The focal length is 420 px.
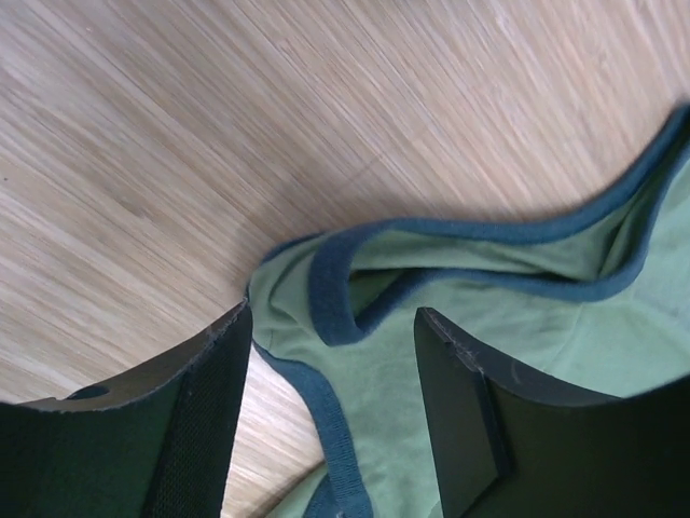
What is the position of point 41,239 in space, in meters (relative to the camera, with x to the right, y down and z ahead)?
(-0.118, -0.009, 0.163)

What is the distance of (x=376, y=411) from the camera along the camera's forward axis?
238mm

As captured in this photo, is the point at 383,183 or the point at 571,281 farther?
the point at 571,281

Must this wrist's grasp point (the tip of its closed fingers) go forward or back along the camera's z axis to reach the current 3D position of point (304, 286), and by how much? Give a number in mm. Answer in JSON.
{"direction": "forward", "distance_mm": 24}

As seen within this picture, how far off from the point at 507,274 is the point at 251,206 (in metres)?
0.144

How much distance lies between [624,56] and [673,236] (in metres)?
0.126

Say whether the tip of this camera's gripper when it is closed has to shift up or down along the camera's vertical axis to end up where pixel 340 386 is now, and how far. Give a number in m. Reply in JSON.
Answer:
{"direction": "down", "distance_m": 0.049}

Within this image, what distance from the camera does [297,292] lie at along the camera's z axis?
0.576 ft

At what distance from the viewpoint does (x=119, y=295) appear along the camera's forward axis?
0.583 ft

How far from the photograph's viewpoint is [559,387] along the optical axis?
0.075 meters

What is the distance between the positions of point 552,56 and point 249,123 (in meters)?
0.155

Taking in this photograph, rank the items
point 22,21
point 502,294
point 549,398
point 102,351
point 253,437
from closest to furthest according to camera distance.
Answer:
point 549,398 → point 22,21 → point 102,351 → point 253,437 → point 502,294

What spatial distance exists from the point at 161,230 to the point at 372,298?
100 mm

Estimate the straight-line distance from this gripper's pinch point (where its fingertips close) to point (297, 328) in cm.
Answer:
5.6

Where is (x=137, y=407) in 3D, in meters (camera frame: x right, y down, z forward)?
(-0.031, 0.022, 0.063)

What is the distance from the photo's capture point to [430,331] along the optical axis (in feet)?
0.401

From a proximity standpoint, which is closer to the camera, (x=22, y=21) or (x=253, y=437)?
(x=22, y=21)

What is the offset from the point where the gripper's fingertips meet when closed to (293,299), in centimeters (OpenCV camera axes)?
(-1.8, -0.2, 2.7)

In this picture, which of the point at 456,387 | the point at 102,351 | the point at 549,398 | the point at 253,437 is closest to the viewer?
the point at 549,398

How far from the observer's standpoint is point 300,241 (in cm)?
19.5

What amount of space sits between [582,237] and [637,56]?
10.1cm

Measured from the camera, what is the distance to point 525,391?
0.237 ft

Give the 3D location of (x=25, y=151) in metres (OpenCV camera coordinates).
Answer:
(-0.117, -0.040, 0.153)

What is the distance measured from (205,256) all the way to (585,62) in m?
0.214

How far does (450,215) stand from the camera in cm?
21.8

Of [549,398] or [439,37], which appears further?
[439,37]

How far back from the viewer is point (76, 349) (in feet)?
0.585
